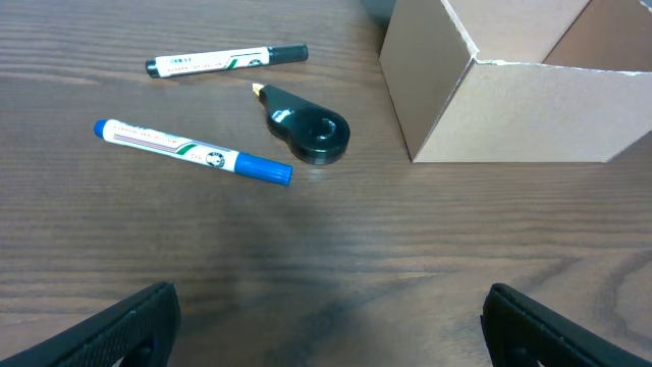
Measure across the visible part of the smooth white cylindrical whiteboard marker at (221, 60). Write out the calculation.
Real size ≈ 13.9 cm
Edge pixels: (146, 68), (307, 53)
Apparent size = √((307 − 146)² + (68 − 53)²) = 162 px
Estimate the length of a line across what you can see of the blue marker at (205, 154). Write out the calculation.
Real size ≈ 13.9 cm
Edge pixels: (95, 126), (291, 176)
Apparent size = √((291 − 95)² + (176 − 126)²) = 202 px
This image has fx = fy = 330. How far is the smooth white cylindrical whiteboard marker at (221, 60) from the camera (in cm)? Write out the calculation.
Distance = focal length × real size ÷ apparent size = 330 × 13.9 ÷ 162 = 28.3 cm
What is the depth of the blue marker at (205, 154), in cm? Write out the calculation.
Distance = focal length × real size ÷ apparent size = 330 × 13.9 ÷ 202 = 22.7 cm
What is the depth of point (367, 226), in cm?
23.0
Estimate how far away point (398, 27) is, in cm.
27.0
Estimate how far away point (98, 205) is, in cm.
21.0
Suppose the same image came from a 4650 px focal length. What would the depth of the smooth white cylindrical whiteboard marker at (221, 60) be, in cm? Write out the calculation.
Distance = focal length × real size ÷ apparent size = 4650 × 13.9 ÷ 162 = 399.0 cm
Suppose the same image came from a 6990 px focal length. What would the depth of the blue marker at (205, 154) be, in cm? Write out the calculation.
Distance = focal length × real size ÷ apparent size = 6990 × 13.9 ÷ 202 = 481.0 cm
